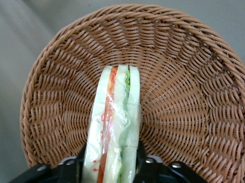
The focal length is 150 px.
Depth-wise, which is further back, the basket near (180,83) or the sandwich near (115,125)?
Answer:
the basket
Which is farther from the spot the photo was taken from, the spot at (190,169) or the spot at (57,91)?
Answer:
the spot at (57,91)
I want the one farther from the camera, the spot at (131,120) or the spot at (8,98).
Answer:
the spot at (8,98)
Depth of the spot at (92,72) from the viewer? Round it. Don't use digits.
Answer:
twenty-three centimetres
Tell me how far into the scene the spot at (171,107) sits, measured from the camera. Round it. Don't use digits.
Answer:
twenty-one centimetres
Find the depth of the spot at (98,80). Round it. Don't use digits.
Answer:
twenty-two centimetres
